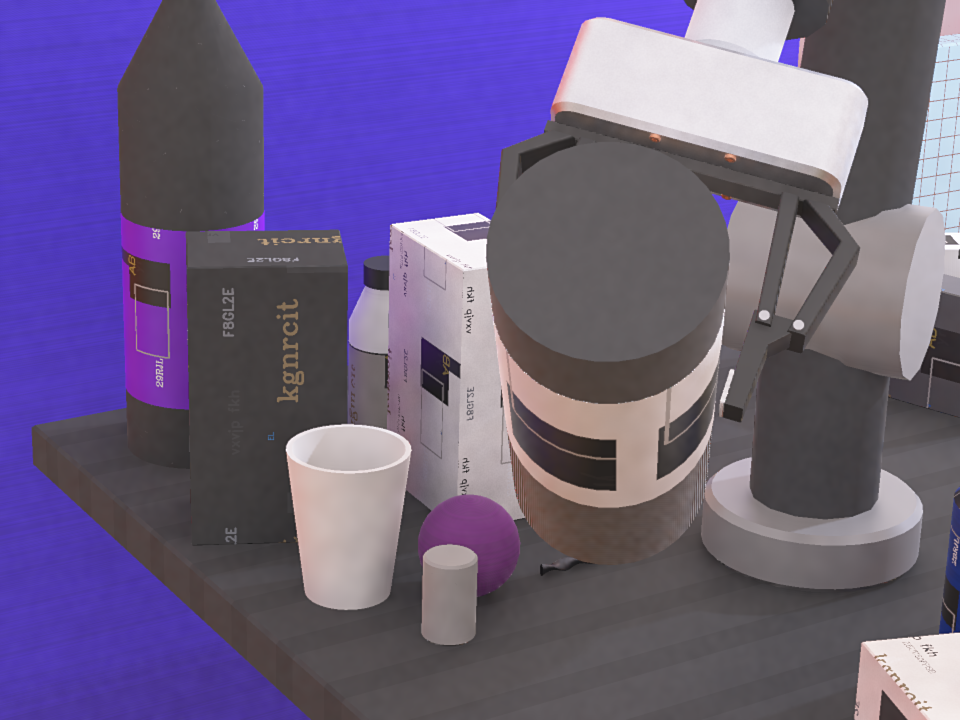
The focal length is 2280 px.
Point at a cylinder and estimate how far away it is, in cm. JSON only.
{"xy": [449, 595], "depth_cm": 119.8}
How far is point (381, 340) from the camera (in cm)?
140.4
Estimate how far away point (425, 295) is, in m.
1.334
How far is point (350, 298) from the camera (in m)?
1.731
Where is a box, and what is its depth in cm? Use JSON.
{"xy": [260, 372], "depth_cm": 128.4}
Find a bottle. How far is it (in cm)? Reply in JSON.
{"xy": [608, 345], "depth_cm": 80.6}
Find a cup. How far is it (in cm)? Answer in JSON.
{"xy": [348, 511], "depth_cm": 121.7}
